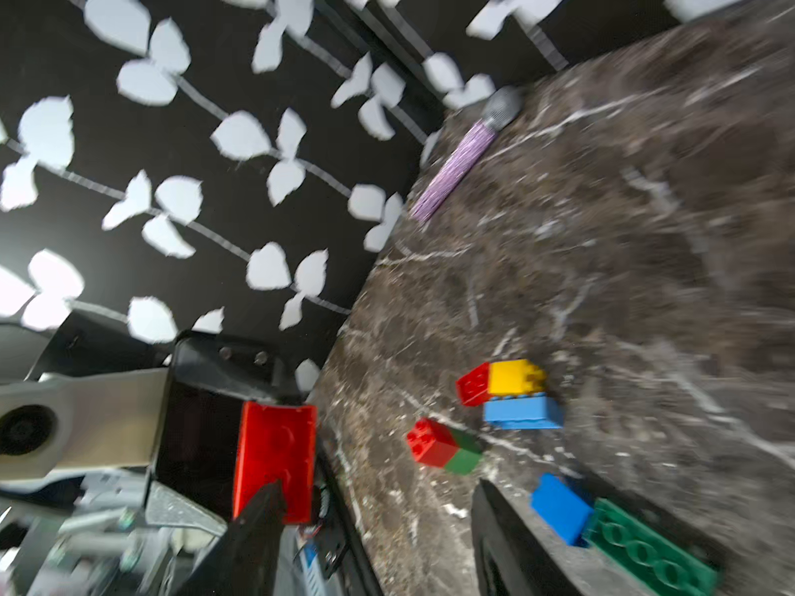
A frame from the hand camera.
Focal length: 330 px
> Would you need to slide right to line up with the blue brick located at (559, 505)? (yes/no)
yes
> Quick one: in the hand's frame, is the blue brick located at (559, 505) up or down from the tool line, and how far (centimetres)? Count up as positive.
-16.3
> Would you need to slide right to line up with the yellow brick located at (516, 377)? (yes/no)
yes
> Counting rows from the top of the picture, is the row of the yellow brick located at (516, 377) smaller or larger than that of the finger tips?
smaller
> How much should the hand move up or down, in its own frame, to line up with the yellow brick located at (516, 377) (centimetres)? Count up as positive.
-12.3
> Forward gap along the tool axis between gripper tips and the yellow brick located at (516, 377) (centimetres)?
21.1
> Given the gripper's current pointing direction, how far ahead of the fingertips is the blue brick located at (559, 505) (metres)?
0.110
